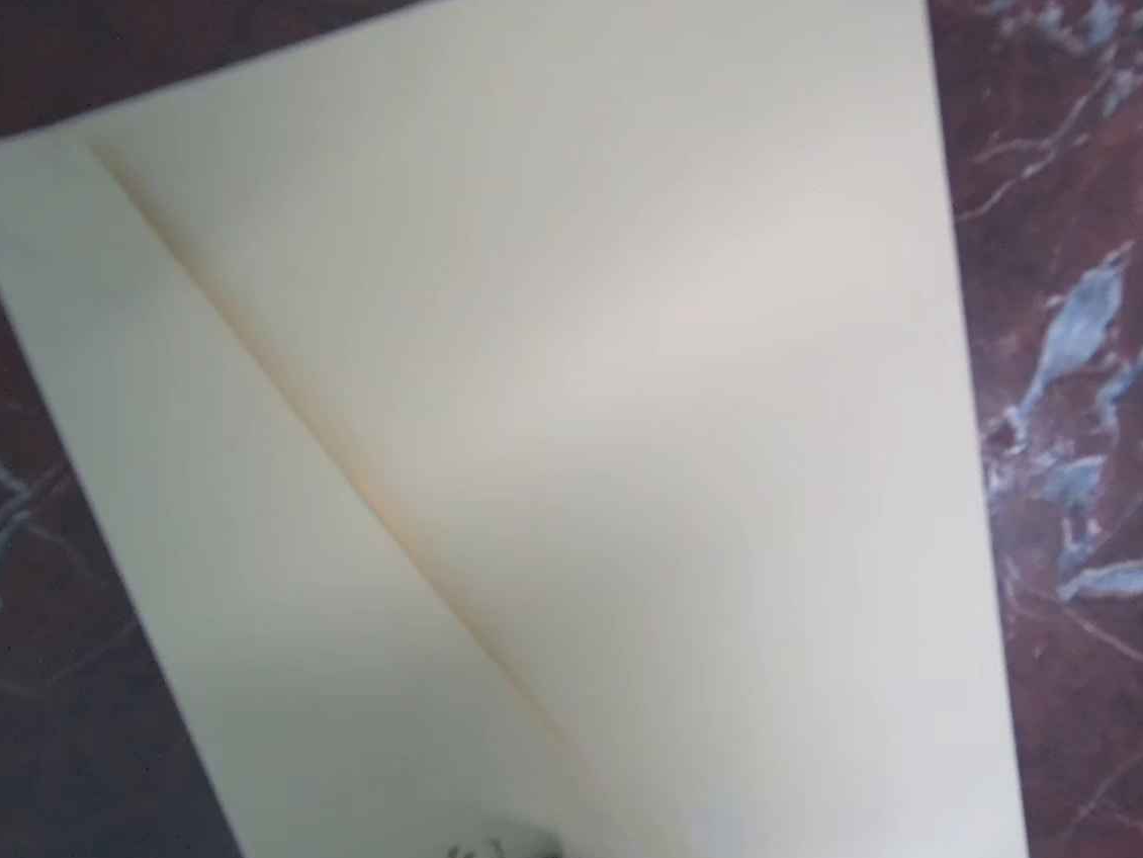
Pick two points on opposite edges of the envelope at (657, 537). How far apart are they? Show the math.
Physical span ≈ 11.2 cm
Edge pixels: (133, 601), (983, 498)
Span in the image = √((983 - 133)² + (601 - 498)²) = 856 px
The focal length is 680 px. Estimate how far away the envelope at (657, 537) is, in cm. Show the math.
Depth = focal length · physical span / span in the image = 680 · 11.2 / 856 = 8.9 cm
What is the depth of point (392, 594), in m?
0.090
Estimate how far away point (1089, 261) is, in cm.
8.3
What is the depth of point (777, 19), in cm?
7.6
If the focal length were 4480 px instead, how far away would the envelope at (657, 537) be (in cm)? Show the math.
Depth = focal length · physical span / span in the image = 4480 · 11.2 / 856 = 58.6 cm
